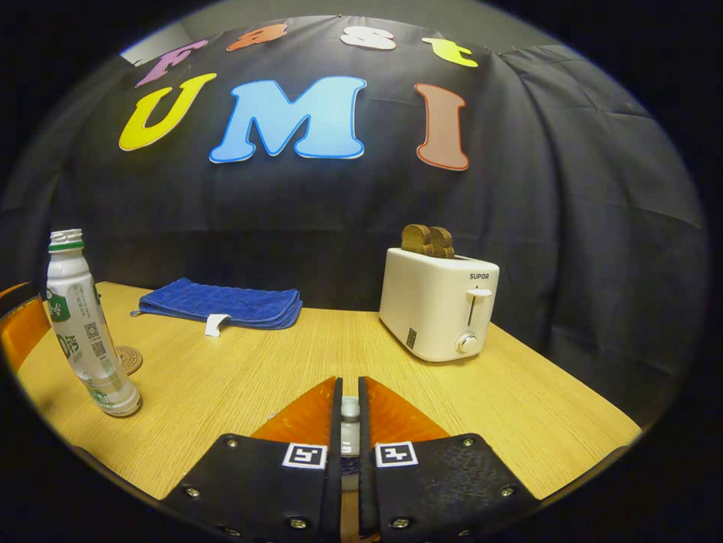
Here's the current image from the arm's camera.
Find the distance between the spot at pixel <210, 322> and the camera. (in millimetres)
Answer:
Roughly 336 millimetres.
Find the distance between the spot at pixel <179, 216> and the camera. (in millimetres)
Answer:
Roughly 432 millimetres.
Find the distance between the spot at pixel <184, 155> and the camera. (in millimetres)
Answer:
Roughly 391 millimetres.
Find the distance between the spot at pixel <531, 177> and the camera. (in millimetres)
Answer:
Roughly 508 millimetres.
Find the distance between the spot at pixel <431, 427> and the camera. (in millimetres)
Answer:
Roughly 80 millimetres.
